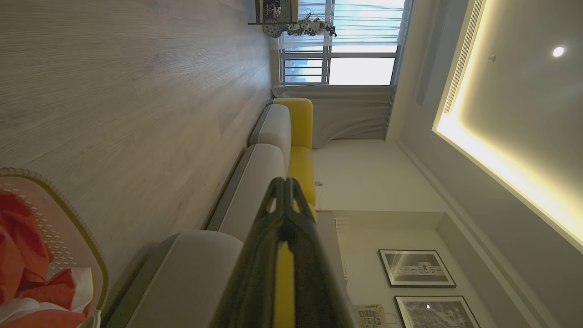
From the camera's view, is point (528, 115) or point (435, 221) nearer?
point (528, 115)

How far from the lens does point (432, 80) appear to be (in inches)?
129.63

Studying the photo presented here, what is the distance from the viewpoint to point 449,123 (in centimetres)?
309.0

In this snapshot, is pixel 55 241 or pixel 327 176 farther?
pixel 327 176

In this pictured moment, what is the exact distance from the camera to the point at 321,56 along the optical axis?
145.24 inches

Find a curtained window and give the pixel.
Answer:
[360,68]

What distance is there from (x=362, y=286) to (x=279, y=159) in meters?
1.438

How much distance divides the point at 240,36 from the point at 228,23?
284 mm

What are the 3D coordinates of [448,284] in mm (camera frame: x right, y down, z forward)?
(1514, 1218, 2028)

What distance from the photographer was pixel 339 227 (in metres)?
2.619

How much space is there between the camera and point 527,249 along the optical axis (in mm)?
1756

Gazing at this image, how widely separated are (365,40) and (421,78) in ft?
3.616

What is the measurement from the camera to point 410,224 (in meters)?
2.624

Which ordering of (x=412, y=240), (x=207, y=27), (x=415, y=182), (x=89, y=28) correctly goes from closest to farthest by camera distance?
1. (x=89, y=28)
2. (x=207, y=27)
3. (x=412, y=240)
4. (x=415, y=182)

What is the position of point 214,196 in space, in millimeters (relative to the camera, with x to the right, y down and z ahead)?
(-439, 233, 1309)

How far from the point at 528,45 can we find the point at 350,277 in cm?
291.6

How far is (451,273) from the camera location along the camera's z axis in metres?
2.144

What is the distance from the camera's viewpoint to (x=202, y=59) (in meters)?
1.128
